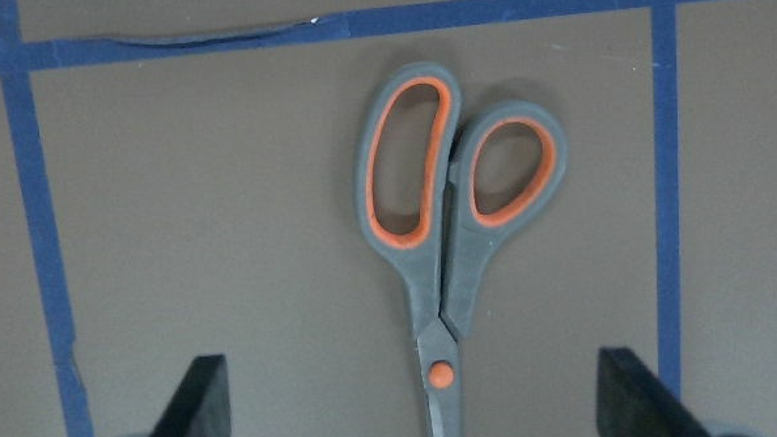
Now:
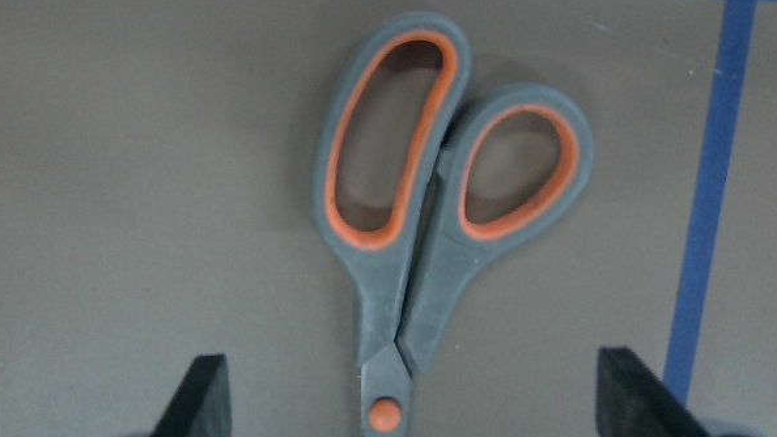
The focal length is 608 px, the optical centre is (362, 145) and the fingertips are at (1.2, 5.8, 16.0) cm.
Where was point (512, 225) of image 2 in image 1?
[514, 211]
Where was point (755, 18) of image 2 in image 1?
[677, 18]
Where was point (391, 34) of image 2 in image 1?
[397, 84]
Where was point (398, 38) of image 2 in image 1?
[402, 86]
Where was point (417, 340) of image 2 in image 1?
[457, 312]
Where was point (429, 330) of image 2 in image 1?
[464, 303]
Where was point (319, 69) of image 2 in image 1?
[347, 119]
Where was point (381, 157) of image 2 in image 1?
[404, 176]
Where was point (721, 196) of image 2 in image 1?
[677, 161]
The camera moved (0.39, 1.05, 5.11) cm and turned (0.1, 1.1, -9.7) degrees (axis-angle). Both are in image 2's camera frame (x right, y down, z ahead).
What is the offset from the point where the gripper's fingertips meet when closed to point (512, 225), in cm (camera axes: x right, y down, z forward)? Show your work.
Same point in image 1: (514, 211)
Lens distortion: small
With the camera's turn undone = (514, 211) rotated by (-0.1, -1.1, 9.7) degrees = (488, 235)
Disparity in x = 488 - 512 = -24 px
Pixels from centre = 488 - 362 = 126 px
Depth = (focal length * move right - pixels from centre * move ahead) / disparity = (608 * 0.39 - 126 * 5.11) / (-24) = (237.12 - 643.86) / (-24) = -406.74 / (-24) = 16.9 cm
Right of the camera = (x - centre x) * depth / focal length = (512 - 362) * 16.9 / 608 = 4.2 cm
Down from the camera = (y - centre y) * depth / focal length = (225 - 145) * 16.9 / 608 = 2.2 cm
Offset = (right, down, depth) - fingertips = (4.2, 2.2, 16.9) - (1.2, 5.8, 16.0) = (3.0, -3.6, 0.9) cm
Between the fingers? no
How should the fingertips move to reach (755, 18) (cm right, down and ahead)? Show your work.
Same point in image 1: (677, 18)
Lens distortion: small
With the camera's turn undone = (677, 18) rotated by (-0.1, -1.1, 9.7) degrees = (679, 74)
Disparity in x = 679 - 755 = -76 px
Pixels from centre = 679 - 362 = 317 px
Depth = (focal length * move right - pixels from centre * move ahead) / disparity = (608 * 0.39 - 317 * 5.11) / (-76) = (237.12 - 1619.87) / (-76) = -1382.75 / (-76) = 18.2 cm
Right of the camera = (x - centre x) * depth / focal length = (755 - 362) * 18.2 / 608 = 11.8 cm
Down from the camera = (y - centre y) * depth / focal length = (18 - 145) * 18.2 / 608 = -3.8 cm
Offset = (right, down, depth) - fingertips = (11.8, -3.8, 18.2) - (1.2, 5.8, 16.0) = (10.6, -9.6, 2.2) cm
Between the fingers? no
